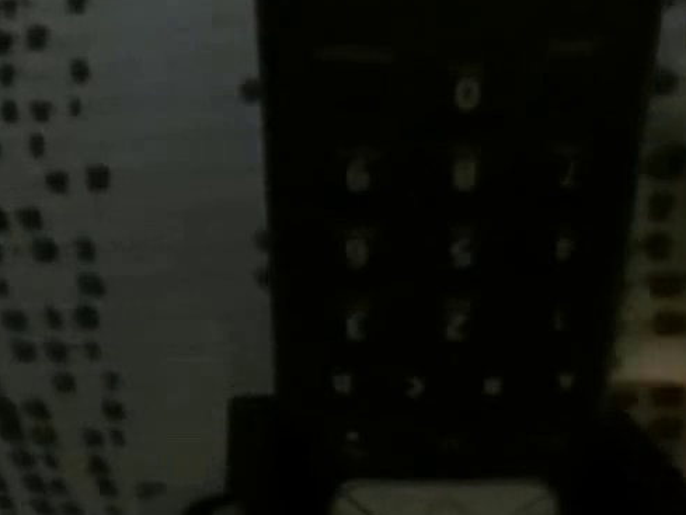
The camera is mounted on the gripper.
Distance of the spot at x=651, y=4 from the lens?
roughly 126 mm
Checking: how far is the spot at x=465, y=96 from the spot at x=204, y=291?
roughly 74 mm
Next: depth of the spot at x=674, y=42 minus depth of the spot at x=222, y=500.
roughly 36 mm
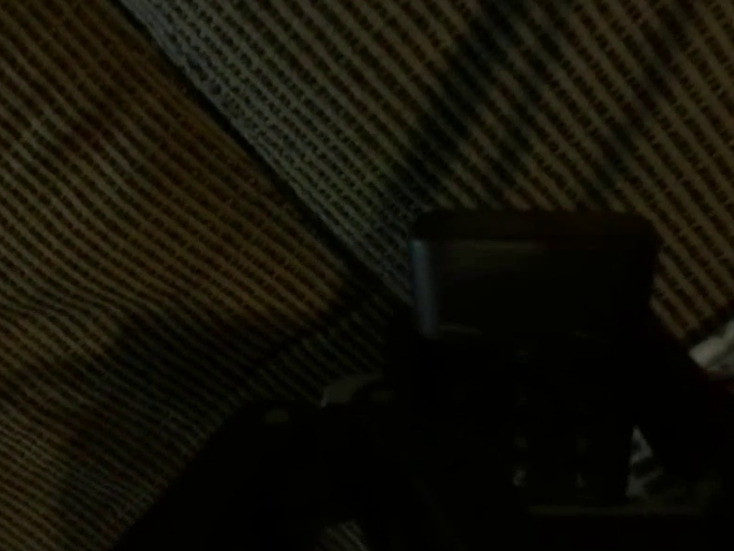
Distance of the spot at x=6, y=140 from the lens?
roughly 217 mm
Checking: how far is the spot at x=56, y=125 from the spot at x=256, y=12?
roughly 76 mm
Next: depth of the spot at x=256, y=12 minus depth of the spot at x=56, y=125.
roughly -32 mm
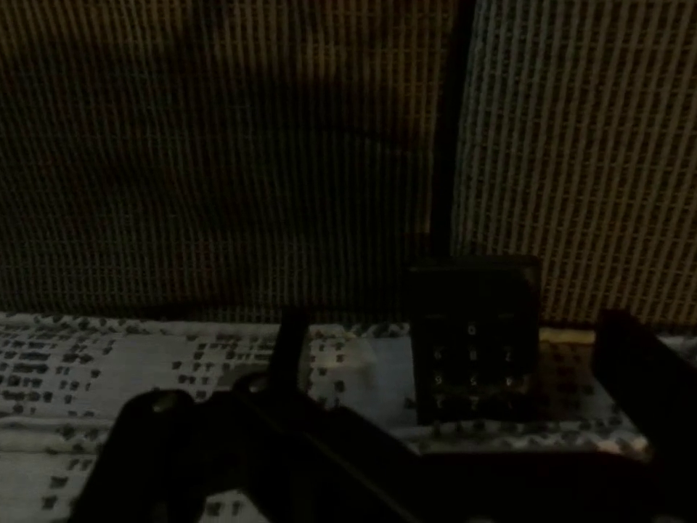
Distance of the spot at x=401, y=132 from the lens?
roughly 248 mm
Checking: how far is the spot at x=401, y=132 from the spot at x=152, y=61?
roughly 117 mm
